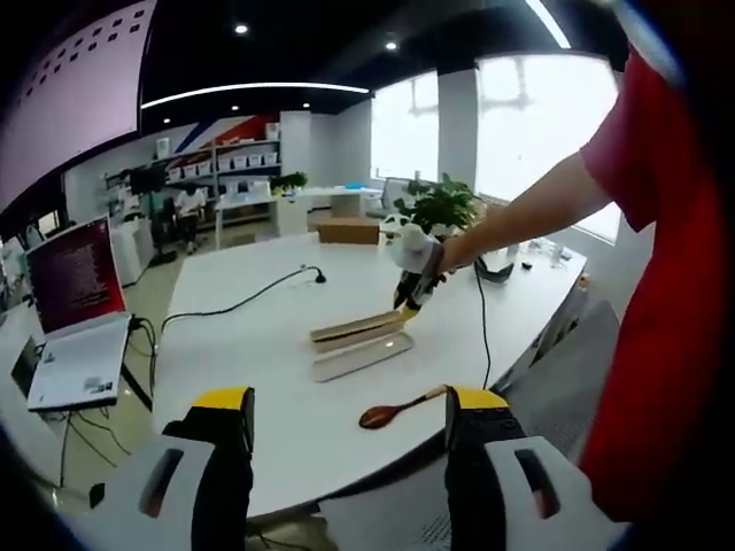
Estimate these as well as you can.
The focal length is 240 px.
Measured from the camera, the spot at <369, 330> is fifty-six centimetres away.
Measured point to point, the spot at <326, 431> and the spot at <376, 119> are five hundred twenty-four centimetres apart.
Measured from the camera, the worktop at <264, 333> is fifty-five centimetres away.
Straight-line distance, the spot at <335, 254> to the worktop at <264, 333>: fifty-six centimetres.
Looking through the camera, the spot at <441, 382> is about forty-two centimetres away.
